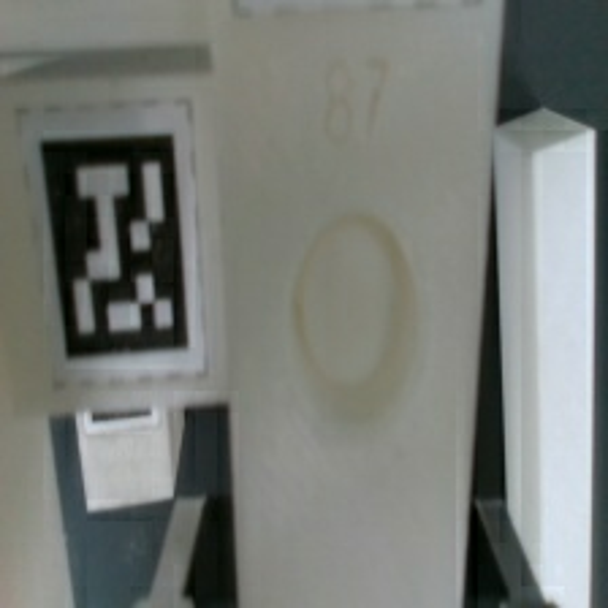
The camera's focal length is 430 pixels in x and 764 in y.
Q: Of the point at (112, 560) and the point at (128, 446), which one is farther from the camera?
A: point at (112, 560)
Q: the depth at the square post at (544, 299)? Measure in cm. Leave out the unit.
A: 15.6
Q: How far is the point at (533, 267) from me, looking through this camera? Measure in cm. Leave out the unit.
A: 15.4
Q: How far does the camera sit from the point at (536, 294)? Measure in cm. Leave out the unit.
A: 15.6
